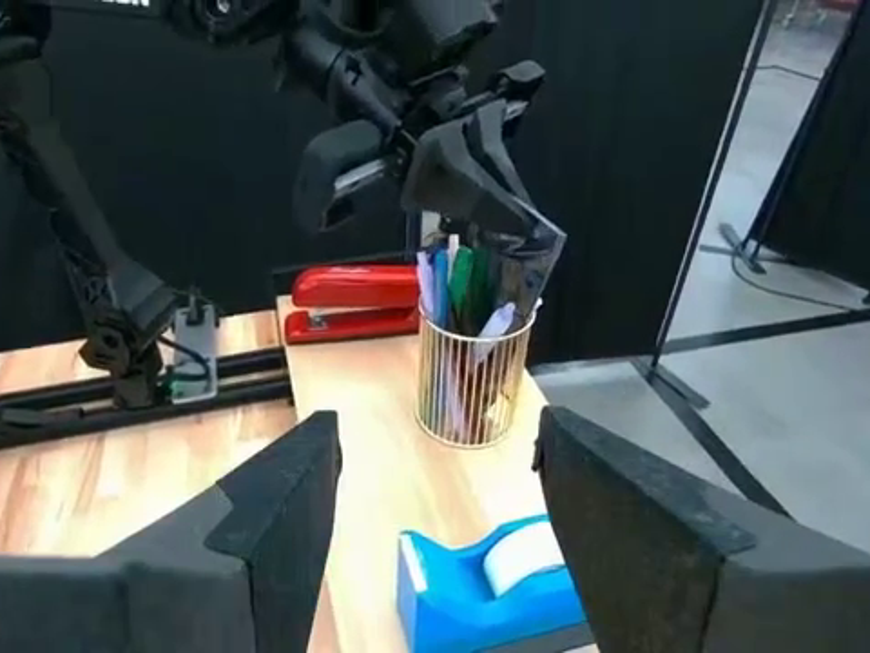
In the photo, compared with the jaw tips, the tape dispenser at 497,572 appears lower.
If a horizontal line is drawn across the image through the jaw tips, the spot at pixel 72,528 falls below it.
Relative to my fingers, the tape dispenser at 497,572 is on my right.
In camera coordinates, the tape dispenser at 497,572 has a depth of 30.1 cm.
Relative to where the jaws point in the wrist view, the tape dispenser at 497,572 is 16.7 cm down.
